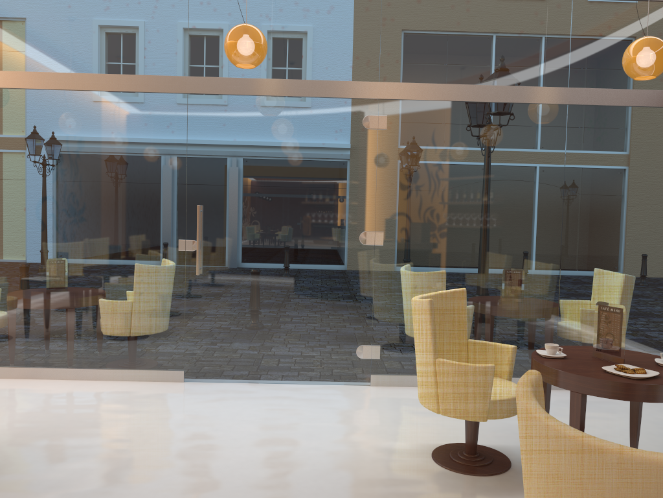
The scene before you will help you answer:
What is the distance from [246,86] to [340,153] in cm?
99

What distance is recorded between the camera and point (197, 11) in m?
4.88

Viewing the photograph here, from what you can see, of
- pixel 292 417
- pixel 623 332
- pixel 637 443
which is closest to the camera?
pixel 623 332

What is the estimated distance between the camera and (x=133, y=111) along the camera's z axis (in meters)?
4.91

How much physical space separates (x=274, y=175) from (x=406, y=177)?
1144 millimetres

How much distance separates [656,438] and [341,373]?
7.97ft

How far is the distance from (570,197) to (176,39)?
144 inches

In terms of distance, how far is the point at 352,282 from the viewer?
16.5 ft

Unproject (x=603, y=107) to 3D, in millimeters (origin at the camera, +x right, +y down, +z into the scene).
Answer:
(2360, -1220, 4976)

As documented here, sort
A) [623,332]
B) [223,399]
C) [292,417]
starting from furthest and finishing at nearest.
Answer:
[223,399] → [292,417] → [623,332]

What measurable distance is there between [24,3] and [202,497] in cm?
430

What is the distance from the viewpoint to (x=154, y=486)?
309 centimetres

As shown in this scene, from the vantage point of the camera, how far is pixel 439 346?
378cm

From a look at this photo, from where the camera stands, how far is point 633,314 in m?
5.07

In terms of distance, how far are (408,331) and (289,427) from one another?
1518 millimetres

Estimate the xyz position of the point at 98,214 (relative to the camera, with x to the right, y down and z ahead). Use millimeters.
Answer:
(-2013, -299, 4953)

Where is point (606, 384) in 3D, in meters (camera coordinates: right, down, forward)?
(1.39, 0.69, 2.91)

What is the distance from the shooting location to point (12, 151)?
492 centimetres

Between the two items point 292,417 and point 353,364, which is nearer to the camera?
point 292,417

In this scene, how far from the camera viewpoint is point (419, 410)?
4.45 meters

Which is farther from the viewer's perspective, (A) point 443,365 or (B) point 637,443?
(B) point 637,443

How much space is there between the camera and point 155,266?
498 cm

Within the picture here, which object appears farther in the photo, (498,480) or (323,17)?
(323,17)
